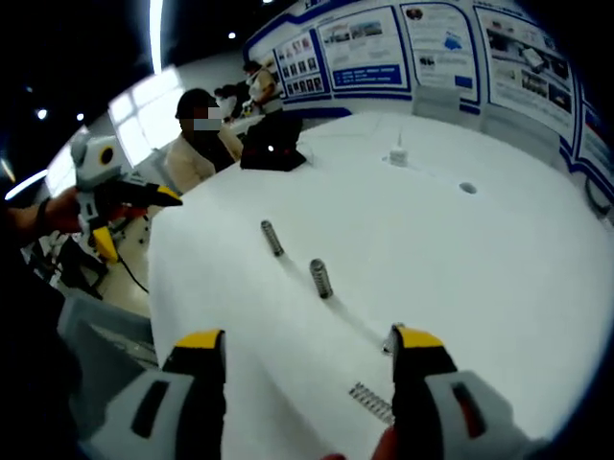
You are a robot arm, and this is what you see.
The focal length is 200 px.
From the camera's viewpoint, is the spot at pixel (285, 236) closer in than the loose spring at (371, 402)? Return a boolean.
false
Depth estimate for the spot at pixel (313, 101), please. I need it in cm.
~260.5 centimeters
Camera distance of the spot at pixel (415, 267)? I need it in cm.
~21.7 centimeters
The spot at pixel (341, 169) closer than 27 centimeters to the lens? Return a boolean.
false
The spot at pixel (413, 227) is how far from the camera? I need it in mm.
~263 millimeters
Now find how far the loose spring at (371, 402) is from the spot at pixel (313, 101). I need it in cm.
~335.5 centimeters
